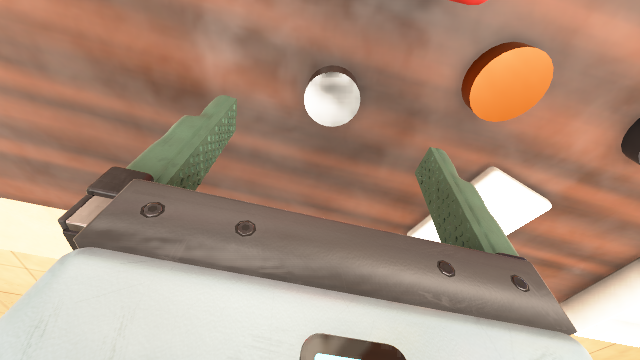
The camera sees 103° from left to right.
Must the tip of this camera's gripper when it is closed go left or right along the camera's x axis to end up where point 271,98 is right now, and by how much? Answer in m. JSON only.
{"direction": "left", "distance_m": 0.041}

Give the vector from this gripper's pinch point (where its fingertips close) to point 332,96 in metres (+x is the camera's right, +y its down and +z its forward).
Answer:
(0.001, -0.029, 0.013)

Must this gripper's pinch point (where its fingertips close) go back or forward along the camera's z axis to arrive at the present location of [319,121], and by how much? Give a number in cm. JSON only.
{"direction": "forward", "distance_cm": 2.4}

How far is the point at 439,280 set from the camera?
0.202 feet

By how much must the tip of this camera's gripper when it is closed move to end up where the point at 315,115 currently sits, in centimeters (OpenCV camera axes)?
(-1.0, -1.9, 2.2)

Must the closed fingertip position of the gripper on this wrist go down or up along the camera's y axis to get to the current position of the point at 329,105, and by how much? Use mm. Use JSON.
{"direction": "up", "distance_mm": 24}

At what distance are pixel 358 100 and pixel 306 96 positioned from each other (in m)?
0.03

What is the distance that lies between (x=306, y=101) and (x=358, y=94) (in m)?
0.03

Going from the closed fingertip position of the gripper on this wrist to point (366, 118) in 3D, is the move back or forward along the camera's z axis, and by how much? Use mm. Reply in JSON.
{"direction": "forward", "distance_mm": 36}

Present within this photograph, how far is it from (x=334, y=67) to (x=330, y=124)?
0.04 metres

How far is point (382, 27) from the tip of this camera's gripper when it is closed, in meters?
0.07

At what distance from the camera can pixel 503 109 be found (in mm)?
162

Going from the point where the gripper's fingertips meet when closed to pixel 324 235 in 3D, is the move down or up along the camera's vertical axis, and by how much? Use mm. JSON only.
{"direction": "down", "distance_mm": 38}

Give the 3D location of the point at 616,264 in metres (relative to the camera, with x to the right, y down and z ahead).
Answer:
(0.310, 0.088, 0.270)

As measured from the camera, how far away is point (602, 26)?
5.66 inches

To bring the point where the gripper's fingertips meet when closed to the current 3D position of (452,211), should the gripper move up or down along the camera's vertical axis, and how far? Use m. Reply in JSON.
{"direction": "down", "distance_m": 0.038}

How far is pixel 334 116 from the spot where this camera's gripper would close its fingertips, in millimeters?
28

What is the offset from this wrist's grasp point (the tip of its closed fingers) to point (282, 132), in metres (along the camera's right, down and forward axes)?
(-0.036, -0.012, 0.047)

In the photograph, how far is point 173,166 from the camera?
3.48 inches

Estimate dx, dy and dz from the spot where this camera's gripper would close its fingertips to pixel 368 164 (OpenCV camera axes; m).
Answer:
(0.032, 0.012, 0.060)
